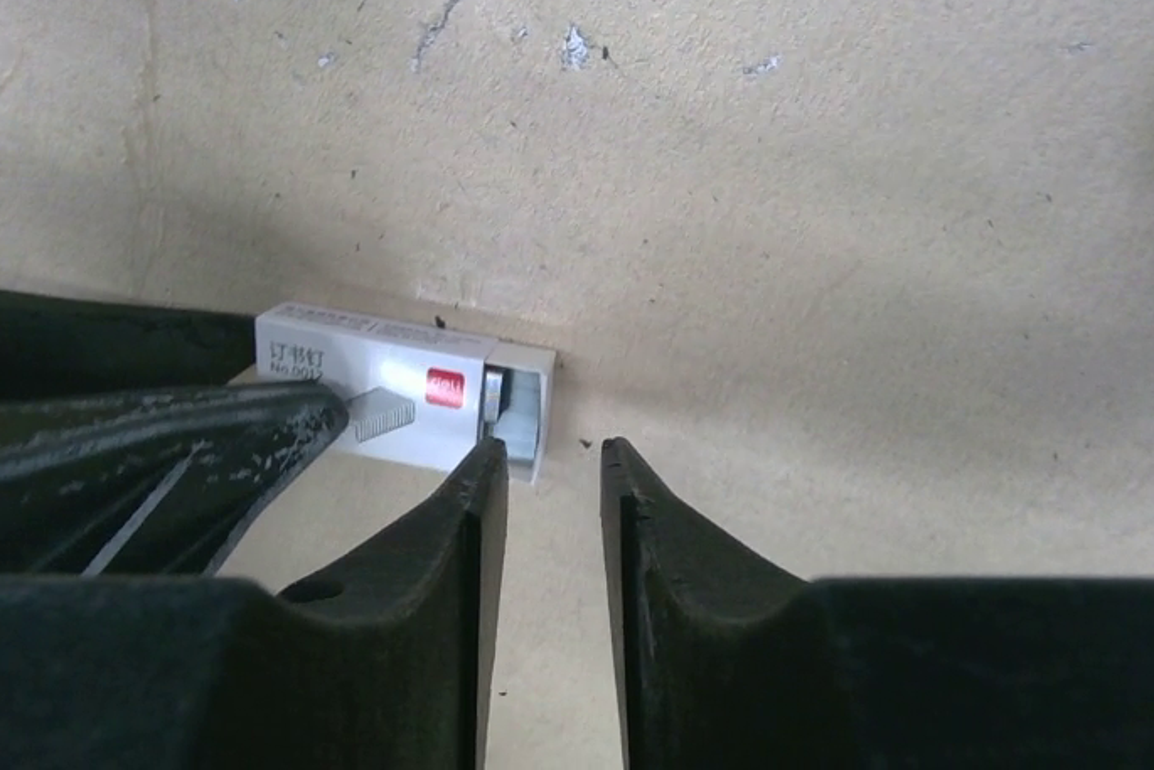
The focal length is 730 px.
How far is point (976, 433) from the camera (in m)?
0.162
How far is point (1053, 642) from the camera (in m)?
0.032
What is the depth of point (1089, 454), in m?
0.160
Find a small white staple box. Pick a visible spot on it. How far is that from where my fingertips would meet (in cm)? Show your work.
Where the fingertips would meet: pixel (553, 452), depth ~ 15.0 cm
Small white staple box: pixel (440, 390), depth ~ 16.2 cm
Ahead = object depth - fingertip depth = 16.2 - 15.0 = 1.2 cm
Right of the fingertips ~ -2.5 cm
Down from the fingertips ~ -1.2 cm
Distance = sqrt(ahead**2 + right**2 + down**2) = sqrt(1.2**2 + (-2.5)**2 + (-1.2)**2) = 3.0 cm
